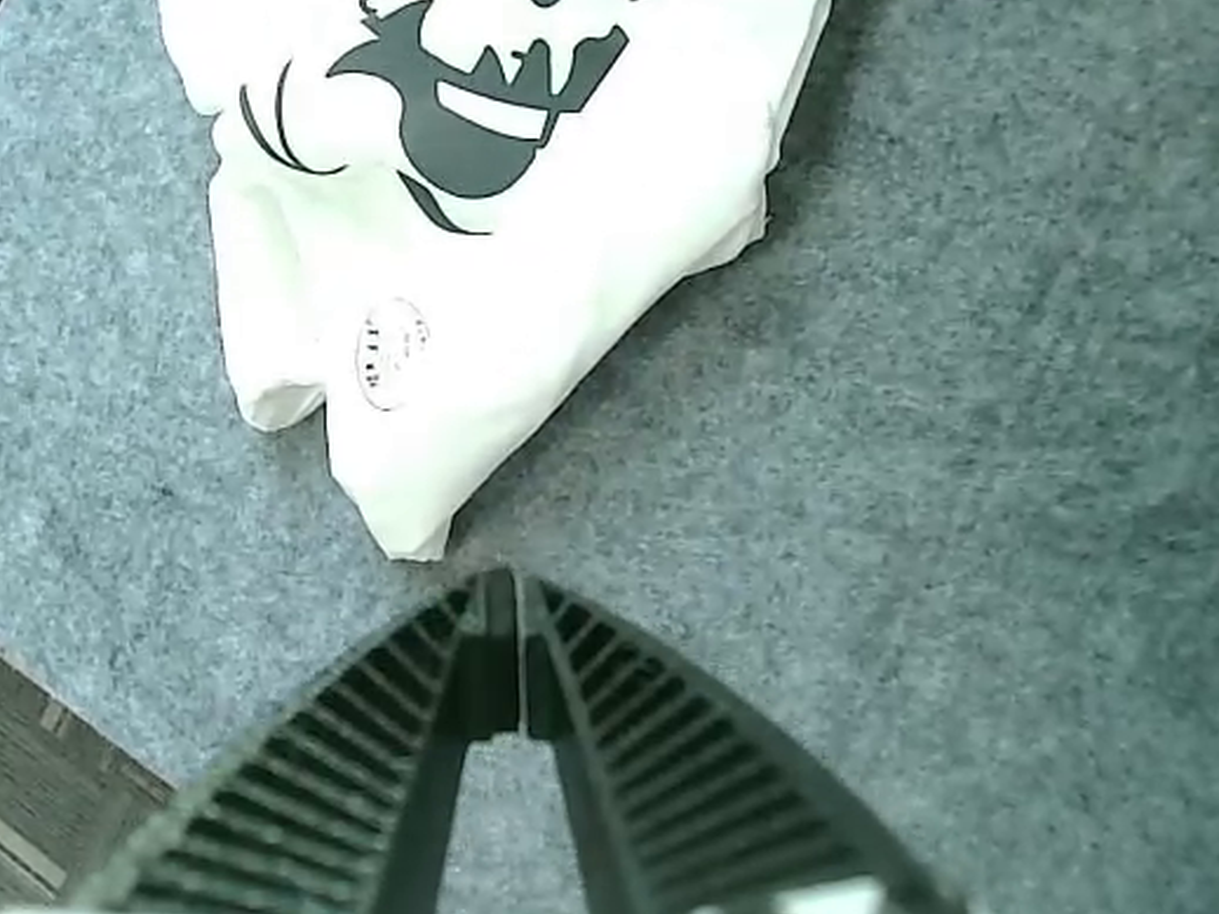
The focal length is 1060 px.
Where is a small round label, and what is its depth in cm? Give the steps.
Pixel: (393, 337)
Endpoints: (370, 403), (406, 301)
Span in pixels = √((406 − 370)² + (403 − 301)²) = 108 px
Real span ≈ 2.5 cm
Distance from the camera = focal length × real span / span in pixels = 1060 × 2.5 / 108 = 24.5 cm
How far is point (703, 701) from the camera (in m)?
0.107
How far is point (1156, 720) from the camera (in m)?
0.216
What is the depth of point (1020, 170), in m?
0.237
